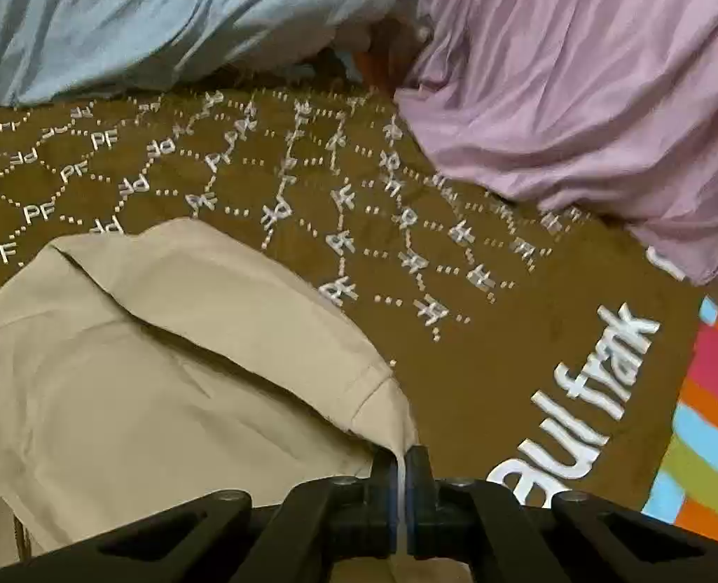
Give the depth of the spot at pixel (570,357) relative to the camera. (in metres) That's 0.449 metres.
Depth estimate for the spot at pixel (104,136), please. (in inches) I'd say 21.1 inches.
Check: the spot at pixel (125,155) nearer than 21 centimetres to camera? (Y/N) N
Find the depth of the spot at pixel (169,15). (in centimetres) Approximately 60.1 centimetres.
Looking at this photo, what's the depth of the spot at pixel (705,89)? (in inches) The depth is 25.8 inches.
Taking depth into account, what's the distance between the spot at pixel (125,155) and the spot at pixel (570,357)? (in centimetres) Close to 49.4 centimetres.
